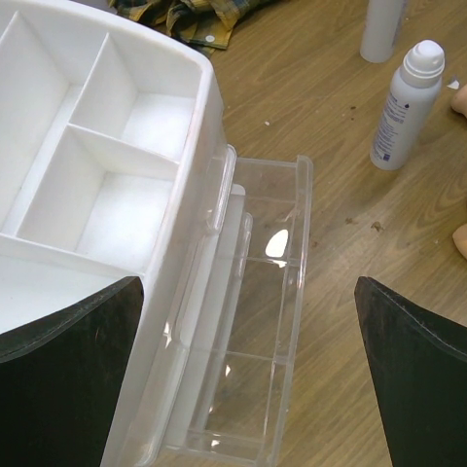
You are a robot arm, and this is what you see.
Move the white bottle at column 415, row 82, not the camera: which way, horizontally, gets it centred in the image? Answer in JSON. -> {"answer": "left"}
Quick check: is the white bottle less than 60 mm wide? Answer in JSON. -> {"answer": true}
